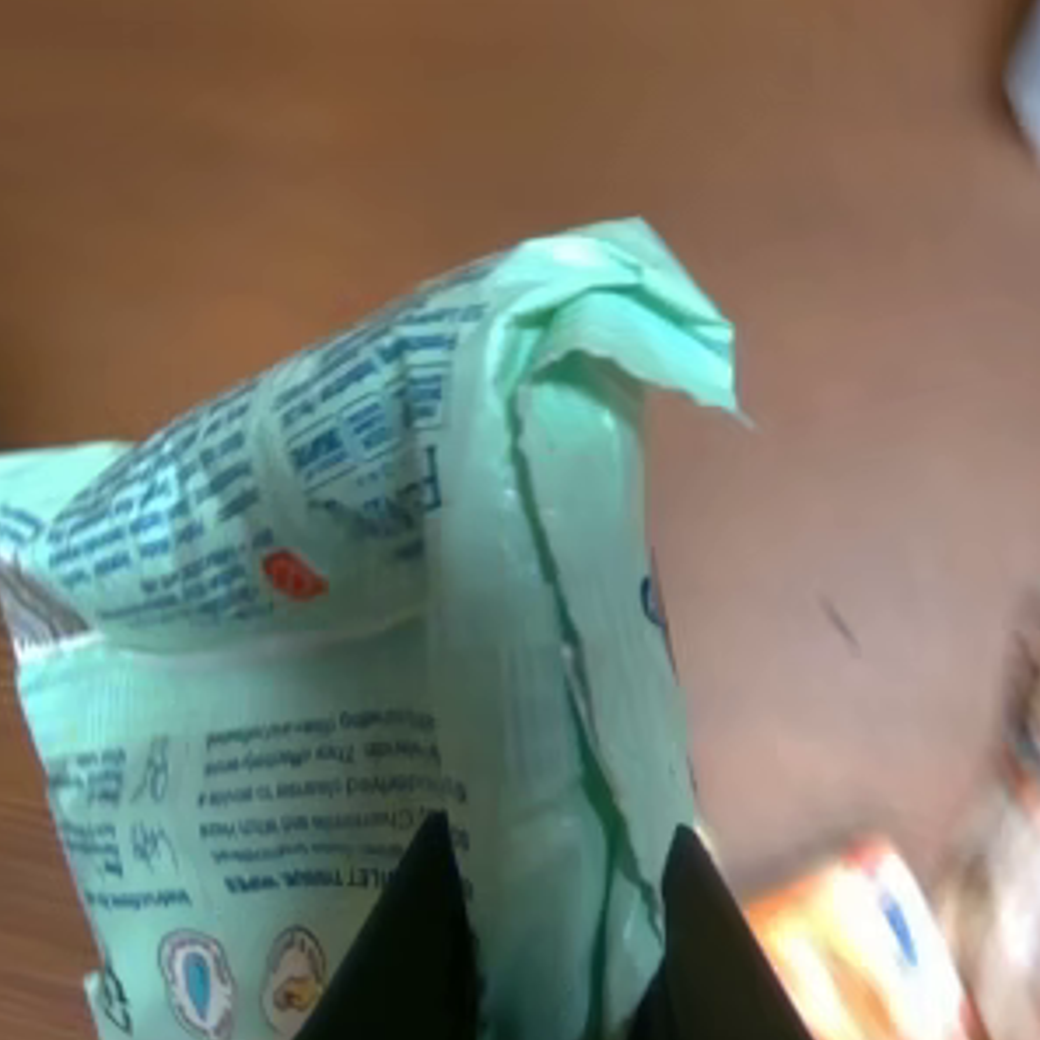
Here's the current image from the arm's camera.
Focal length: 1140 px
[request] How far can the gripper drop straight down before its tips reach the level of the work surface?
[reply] I'd estimate 30.5 centimeters.
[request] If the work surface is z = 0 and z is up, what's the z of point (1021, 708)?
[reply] Its height is 0.0 centimeters.
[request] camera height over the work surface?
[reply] It's 40.5 centimeters up.
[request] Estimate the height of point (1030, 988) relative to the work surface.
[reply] It's 1.8 centimeters up.
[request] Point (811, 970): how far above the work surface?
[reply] Its height is 2.7 centimeters.
